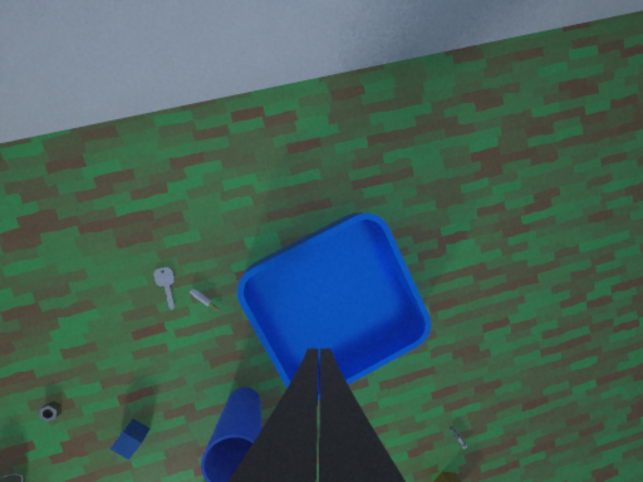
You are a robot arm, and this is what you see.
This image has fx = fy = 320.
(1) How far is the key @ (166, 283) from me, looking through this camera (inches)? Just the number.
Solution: 16
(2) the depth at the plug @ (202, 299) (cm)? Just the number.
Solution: 41
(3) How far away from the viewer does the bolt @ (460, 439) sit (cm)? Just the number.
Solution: 49
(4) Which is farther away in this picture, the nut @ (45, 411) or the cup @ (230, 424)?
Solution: nut
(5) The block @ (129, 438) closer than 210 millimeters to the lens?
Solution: No
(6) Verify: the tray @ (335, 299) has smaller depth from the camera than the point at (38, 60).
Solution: No
